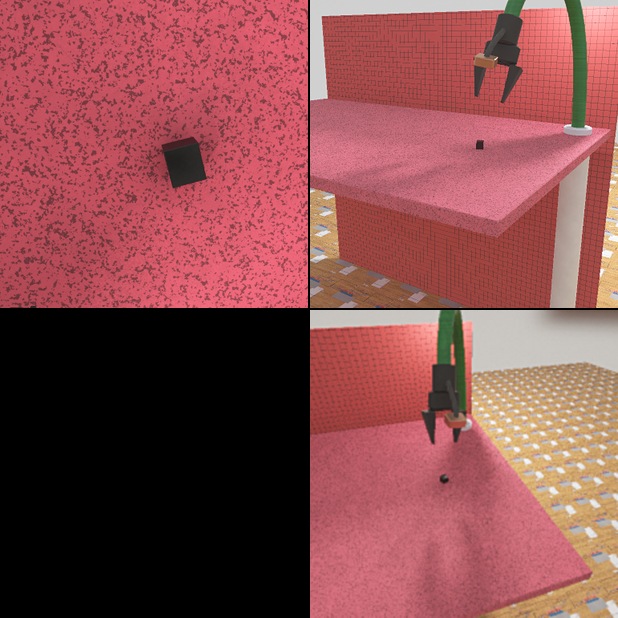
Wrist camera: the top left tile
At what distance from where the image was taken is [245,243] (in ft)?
0.79

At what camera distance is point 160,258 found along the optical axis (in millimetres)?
240

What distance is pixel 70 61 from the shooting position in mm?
215

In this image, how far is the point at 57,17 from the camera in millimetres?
211

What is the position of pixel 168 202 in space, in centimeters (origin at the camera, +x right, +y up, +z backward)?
(0.9, -3.0, -23.3)

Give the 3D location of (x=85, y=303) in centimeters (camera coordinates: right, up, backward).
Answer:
(-4.2, -9.3, -24.4)

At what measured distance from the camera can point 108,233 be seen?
0.773 feet

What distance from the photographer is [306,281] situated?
24.8cm

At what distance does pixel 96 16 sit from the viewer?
0.693 ft

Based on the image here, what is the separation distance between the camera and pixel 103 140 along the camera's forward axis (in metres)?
0.22

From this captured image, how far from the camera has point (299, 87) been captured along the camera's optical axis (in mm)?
221
